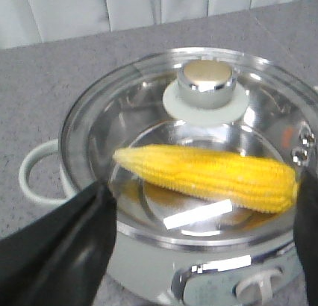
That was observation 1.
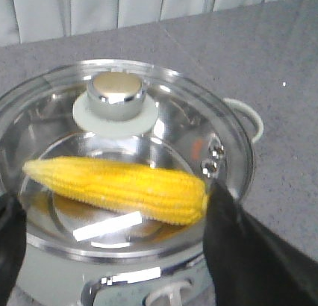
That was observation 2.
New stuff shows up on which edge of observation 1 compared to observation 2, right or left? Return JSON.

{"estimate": "left"}

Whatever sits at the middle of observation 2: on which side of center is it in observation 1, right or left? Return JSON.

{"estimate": "right"}

